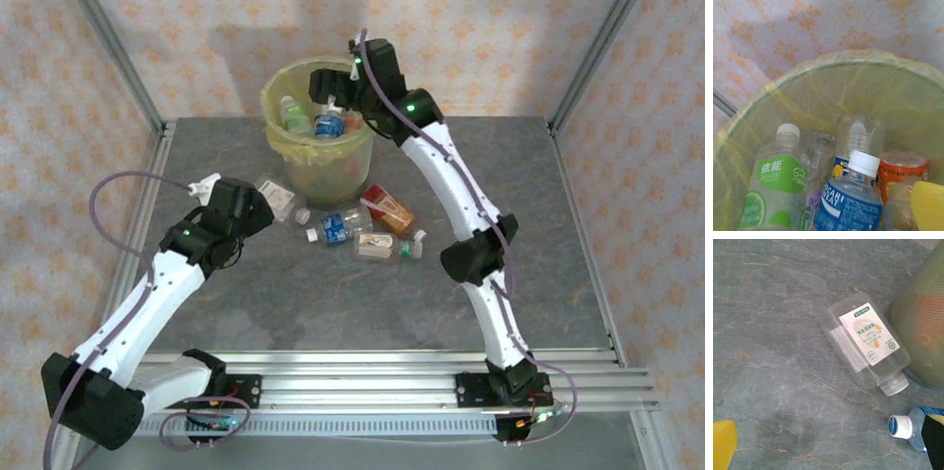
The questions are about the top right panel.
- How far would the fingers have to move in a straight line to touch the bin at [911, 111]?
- ~16.1 centimetres
